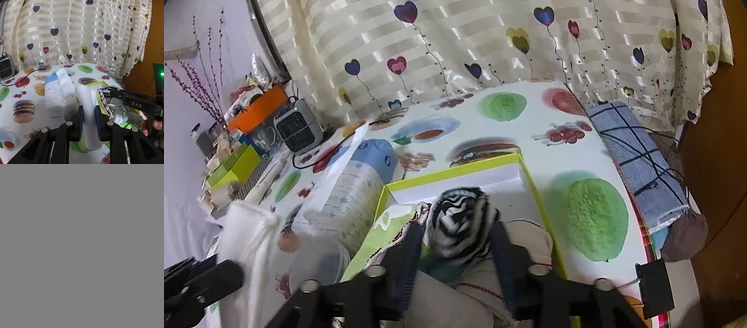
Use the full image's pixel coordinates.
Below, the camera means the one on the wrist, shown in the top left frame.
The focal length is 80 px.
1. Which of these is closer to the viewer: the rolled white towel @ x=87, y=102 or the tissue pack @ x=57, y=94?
Looks like the rolled white towel.
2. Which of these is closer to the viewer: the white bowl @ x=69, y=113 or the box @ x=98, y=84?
Looks like the white bowl.
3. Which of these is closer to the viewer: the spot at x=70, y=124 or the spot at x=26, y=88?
Looks like the spot at x=70, y=124.
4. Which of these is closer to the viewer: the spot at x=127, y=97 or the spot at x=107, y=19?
Looks like the spot at x=127, y=97.
